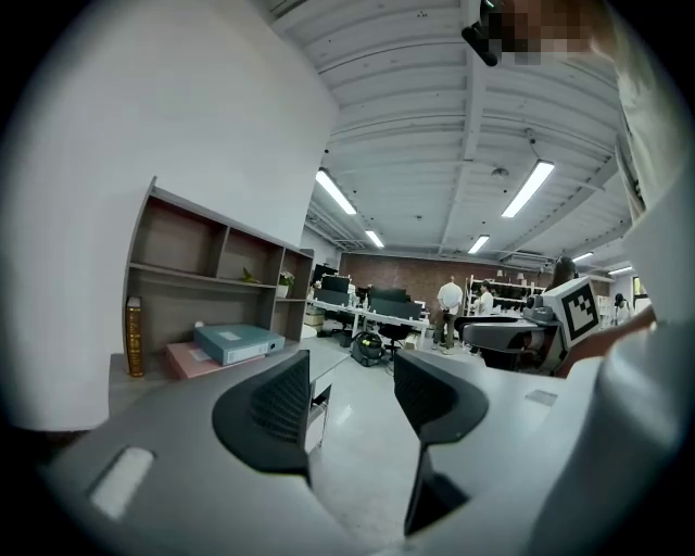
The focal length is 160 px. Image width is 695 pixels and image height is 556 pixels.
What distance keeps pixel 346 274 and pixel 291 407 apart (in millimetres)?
5529

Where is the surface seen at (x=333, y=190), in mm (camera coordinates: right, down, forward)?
(-229, -1219, 2254)

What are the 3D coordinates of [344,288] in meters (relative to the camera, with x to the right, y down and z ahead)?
(-0.090, 0.287, 3.124)

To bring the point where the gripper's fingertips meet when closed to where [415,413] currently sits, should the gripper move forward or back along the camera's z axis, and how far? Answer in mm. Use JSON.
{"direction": "back", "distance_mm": 50}

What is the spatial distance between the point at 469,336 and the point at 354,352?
2626mm

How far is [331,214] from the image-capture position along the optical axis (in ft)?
13.382

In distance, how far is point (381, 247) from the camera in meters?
5.204

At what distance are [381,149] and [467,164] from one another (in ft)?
3.567

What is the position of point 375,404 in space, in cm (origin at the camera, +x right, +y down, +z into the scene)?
(26.2, 134.5, 140.5)

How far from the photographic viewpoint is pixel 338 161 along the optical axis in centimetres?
218.2

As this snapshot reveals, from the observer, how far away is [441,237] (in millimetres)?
4163

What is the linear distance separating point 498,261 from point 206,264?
664.5 centimetres

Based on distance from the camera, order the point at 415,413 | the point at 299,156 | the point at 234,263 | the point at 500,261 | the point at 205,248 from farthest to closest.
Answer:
the point at 500,261 > the point at 299,156 > the point at 234,263 > the point at 205,248 > the point at 415,413

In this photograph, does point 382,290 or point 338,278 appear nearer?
point 382,290

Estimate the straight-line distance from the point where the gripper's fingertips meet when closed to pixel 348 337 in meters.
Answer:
3.032

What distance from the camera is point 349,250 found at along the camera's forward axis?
18.086 ft

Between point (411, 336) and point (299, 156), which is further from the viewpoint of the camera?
point (411, 336)

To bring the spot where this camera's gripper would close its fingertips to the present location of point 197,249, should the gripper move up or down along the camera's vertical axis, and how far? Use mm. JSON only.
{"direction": "up", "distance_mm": 152}

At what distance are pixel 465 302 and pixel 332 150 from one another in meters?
5.269

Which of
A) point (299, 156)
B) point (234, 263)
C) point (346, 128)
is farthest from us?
point (346, 128)

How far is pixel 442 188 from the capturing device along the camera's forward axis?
2.290m

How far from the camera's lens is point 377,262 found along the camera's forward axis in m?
5.469

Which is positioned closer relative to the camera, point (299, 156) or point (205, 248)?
point (205, 248)

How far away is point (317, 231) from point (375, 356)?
3626 mm

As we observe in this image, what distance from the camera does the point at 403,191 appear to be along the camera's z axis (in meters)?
2.645

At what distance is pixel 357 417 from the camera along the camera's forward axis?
119.3 cm

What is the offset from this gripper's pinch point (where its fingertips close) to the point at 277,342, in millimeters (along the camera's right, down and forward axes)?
(-330, 257, 557)
